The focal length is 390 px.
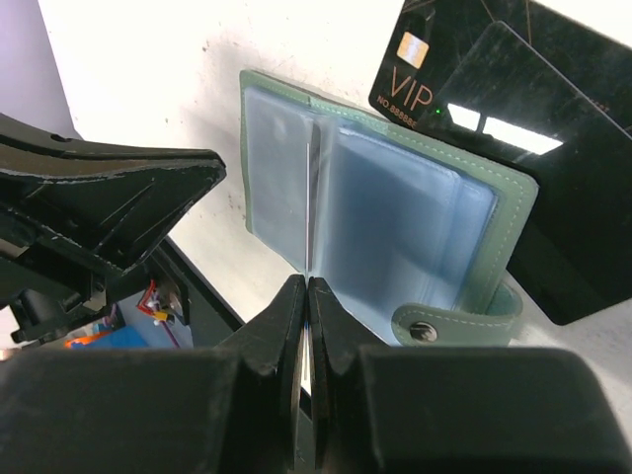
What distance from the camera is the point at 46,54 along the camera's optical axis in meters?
0.55

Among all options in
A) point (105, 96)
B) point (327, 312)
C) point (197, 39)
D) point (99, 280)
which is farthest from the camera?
point (105, 96)

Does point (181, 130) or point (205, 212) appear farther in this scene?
point (205, 212)

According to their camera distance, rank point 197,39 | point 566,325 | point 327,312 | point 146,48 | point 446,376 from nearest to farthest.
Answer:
1. point 446,376
2. point 327,312
3. point 566,325
4. point 197,39
5. point 146,48

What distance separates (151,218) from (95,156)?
4.2 centimetres

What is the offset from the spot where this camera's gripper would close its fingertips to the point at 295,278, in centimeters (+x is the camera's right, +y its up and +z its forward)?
(-0.4, 0.3, -1.0)

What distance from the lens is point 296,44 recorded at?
175mm

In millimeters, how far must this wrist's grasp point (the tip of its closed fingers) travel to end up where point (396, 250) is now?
41

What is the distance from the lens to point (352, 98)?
162 mm

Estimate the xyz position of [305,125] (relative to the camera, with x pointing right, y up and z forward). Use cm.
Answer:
(-0.4, 4.9, 17.5)

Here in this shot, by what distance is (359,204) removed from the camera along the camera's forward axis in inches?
6.63

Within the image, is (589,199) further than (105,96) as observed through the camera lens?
No

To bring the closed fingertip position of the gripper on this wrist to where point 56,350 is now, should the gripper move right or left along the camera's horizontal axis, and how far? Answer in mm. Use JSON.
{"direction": "left", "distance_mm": 20}

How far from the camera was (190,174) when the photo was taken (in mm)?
210

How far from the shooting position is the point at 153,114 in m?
0.33

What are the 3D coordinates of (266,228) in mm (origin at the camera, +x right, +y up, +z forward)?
(-29, 4, 233)

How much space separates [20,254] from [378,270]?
166 millimetres

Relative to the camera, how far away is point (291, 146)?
0.19 meters

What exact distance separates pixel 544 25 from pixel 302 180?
114mm

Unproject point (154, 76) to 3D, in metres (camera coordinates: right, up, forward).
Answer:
(-0.124, 0.124, 0.300)

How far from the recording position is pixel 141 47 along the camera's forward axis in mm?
299

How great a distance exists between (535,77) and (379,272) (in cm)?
9.6

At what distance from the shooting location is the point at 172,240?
417 mm

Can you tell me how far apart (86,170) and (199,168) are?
0.05 metres

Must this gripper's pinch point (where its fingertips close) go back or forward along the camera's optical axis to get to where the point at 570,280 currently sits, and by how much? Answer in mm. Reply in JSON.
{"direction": "back", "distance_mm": 28}

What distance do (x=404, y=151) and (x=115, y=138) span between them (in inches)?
15.91
